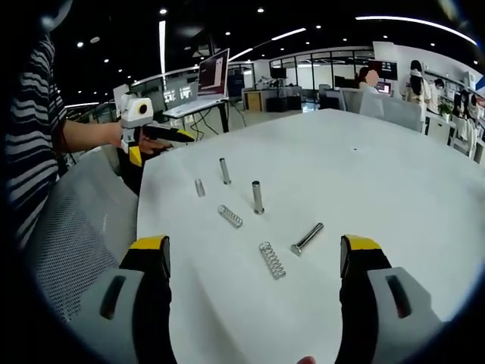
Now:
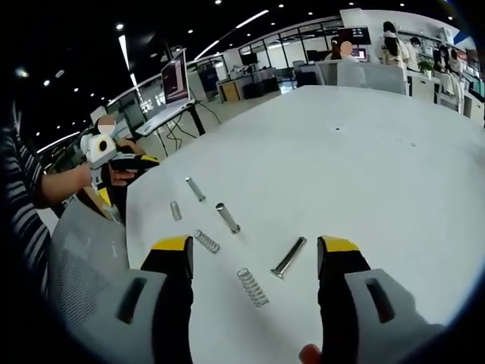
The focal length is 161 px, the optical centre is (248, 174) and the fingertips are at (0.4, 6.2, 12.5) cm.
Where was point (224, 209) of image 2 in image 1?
[258, 188]
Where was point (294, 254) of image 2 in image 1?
[312, 235]
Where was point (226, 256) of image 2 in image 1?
[249, 231]
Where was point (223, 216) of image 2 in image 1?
[255, 194]
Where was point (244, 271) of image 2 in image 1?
[266, 245]
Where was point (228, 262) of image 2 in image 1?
[250, 236]
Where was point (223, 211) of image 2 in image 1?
[256, 189]
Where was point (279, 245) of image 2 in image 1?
[299, 227]
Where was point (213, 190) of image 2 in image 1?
[239, 177]
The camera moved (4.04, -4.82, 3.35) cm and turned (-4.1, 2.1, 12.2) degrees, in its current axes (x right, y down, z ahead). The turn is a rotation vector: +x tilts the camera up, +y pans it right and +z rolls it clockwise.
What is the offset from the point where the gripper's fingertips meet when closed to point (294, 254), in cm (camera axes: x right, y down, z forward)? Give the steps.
Match in image 1: (312, 235)
Lens distortion: too large to triangulate
Depth by eye ≈ 17.9 cm
Right of the camera ≈ 5.7 cm
Down from the camera ≈ 10.1 cm
Offset = (right, down, depth) − fingertips = (5.7, 10.1, 17.9) − (0.4, 6.2, 12.5) = (5.3, 3.9, 5.4) cm
Between the fingers? no
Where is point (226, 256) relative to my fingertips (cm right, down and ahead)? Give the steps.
Match in image 1: (249, 231)
Lens distortion: too large to triangulate
Depth by eye ≈ 20.6 cm
Right of the camera ≈ -3.1 cm
Down from the camera ≈ 11.7 cm
Offset = (right, down, depth) − fingertips = (-3.1, 11.7, 20.6) − (0.4, 6.2, 12.5) = (-3.5, 5.5, 8.1) cm
Between the fingers? no
